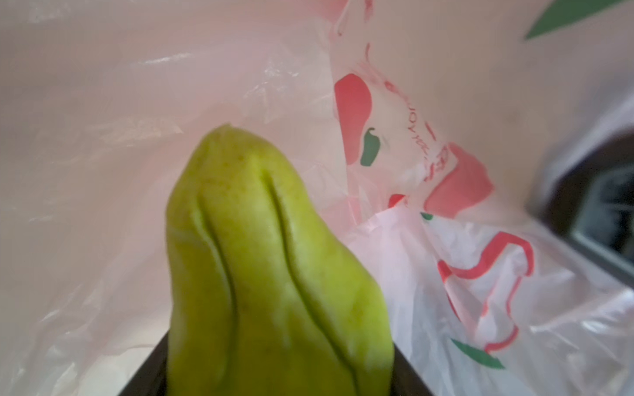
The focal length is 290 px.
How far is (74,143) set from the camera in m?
0.154

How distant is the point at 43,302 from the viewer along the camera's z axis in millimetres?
153

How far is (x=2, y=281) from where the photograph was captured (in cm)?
13.8

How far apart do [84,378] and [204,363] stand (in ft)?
0.606

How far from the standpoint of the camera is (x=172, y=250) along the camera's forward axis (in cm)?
6.8

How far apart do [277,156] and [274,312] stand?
0.035 metres

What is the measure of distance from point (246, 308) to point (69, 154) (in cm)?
16.5

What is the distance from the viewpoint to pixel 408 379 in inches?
3.04

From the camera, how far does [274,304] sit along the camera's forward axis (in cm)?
6.5

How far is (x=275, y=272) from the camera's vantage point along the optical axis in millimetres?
66

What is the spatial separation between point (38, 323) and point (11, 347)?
1.5cm

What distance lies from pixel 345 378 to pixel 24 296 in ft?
0.613

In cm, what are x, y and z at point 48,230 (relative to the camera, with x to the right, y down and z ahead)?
(-15.6, 1.8, 15.0)

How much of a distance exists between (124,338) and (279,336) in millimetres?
190

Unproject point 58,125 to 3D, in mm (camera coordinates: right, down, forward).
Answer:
(-149, -39, 147)

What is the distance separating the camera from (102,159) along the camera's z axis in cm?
16.7

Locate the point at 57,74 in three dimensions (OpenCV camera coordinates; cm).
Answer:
(-14.8, -6.6, 14.3)

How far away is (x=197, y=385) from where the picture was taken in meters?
0.063
